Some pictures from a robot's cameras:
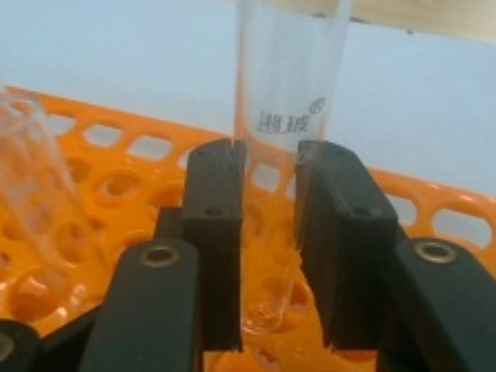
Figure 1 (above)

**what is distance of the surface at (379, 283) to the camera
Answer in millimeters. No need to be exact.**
81 millimeters

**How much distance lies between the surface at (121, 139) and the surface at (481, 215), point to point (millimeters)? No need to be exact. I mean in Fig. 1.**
130 millimeters

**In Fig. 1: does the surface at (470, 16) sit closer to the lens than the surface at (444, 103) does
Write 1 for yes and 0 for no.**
0

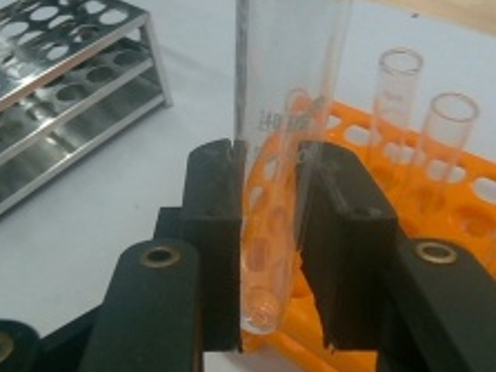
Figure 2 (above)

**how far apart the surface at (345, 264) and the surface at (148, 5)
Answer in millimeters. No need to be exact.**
436 millimeters

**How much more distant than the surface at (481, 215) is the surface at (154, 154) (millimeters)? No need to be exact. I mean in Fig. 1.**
35 millimeters

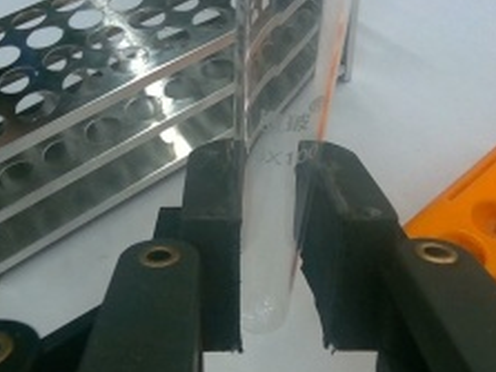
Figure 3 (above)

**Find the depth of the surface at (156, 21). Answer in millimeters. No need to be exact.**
241 millimeters

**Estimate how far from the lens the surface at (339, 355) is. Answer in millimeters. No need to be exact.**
203 millimeters

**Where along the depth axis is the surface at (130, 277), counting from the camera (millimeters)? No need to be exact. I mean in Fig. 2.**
69 millimeters

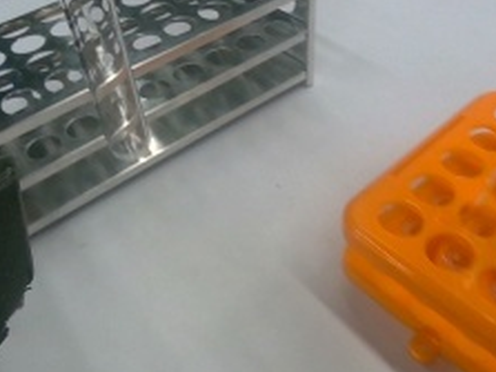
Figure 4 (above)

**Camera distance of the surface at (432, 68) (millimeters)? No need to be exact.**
344 millimeters

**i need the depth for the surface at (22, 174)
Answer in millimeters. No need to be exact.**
235 millimeters

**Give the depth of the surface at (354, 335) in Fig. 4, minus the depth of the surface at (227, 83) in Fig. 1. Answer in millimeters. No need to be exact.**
-72 millimeters

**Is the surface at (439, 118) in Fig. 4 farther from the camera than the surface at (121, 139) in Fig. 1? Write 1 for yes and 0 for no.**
1

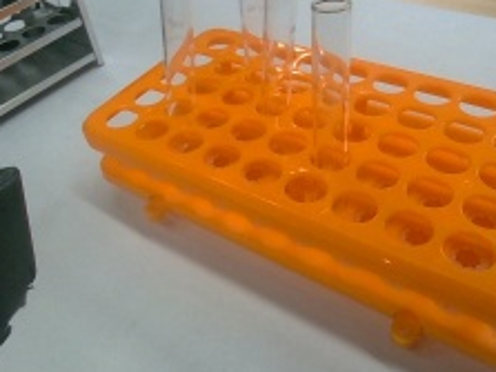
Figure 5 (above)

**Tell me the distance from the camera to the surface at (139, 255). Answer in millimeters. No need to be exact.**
250 millimeters

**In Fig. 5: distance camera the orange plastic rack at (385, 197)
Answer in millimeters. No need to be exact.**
198 millimeters

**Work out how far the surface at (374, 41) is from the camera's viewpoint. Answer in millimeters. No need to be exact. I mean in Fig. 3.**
335 millimeters

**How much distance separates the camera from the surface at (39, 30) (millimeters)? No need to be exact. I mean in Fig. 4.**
267 millimeters

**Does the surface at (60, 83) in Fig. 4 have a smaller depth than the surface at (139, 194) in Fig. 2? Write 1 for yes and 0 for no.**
1

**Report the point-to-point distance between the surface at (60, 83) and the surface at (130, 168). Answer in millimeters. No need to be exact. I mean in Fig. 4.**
62 millimeters

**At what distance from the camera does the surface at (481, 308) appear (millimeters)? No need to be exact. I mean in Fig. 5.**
166 millimeters

